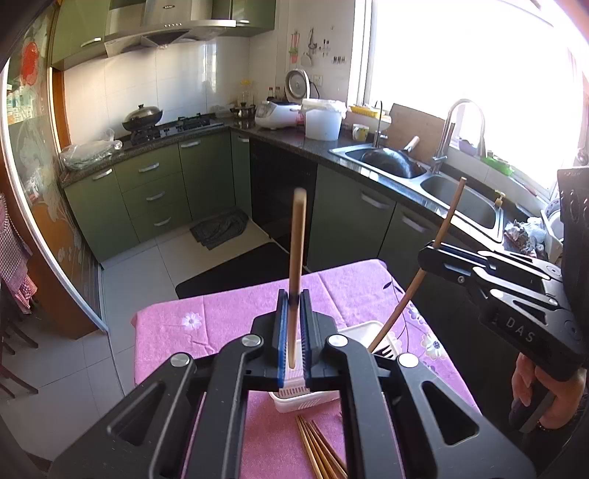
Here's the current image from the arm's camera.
Prompt: Give the pixel coordinates of a steel sink.
Response: <390, 162>

Prompt: Which is nearer to us in this shot, point <264, 199> or the white utensil basket?
Response: white utensil basket

Prompt: At which pixel can you see a pink tablecloth, and how far away, in meters?
Response: <221, 317>, 0.41 m

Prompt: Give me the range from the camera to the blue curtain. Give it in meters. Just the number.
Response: Blue curtain not visible.

Prompt: Estimate the distance from the camera to the dark mat at <236, 273>. Give it in meters. Just the number.
Response: 1.44

